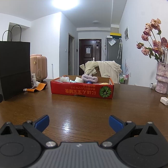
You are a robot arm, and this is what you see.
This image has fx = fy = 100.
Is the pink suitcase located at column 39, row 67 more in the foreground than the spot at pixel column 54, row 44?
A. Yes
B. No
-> A.
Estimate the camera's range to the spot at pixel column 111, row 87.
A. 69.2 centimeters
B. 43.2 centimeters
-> B.
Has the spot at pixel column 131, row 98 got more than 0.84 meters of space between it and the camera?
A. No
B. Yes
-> A.
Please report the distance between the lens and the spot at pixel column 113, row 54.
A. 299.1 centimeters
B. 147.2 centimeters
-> A.
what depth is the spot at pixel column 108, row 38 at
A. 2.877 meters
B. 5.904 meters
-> A.
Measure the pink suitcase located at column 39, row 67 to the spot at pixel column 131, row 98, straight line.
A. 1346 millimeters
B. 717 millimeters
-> B.
